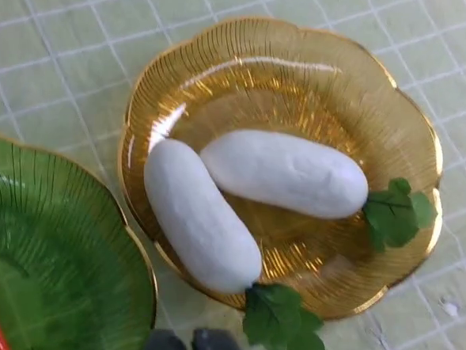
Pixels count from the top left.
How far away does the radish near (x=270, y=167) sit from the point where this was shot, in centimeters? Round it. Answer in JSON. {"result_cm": 51}
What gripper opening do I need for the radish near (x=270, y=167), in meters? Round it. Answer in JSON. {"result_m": 0.05}
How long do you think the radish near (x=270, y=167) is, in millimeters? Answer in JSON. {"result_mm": 125}
